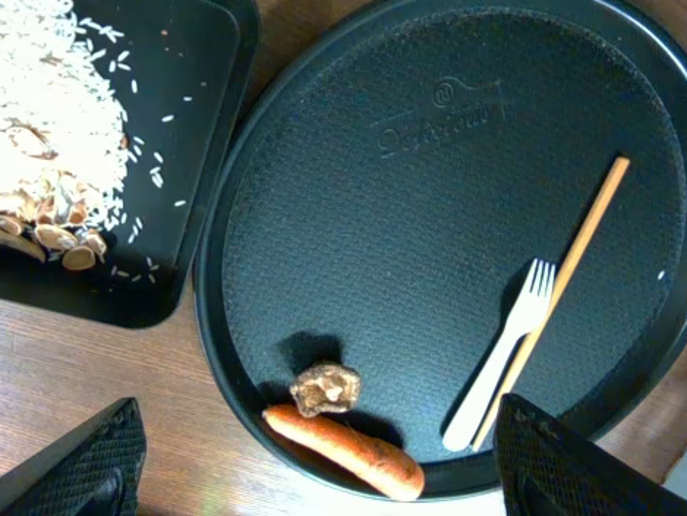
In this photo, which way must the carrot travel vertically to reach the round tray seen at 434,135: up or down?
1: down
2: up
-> 2
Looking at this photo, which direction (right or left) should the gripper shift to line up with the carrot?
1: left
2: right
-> 2
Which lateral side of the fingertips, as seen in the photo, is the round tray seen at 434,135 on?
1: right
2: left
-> 1
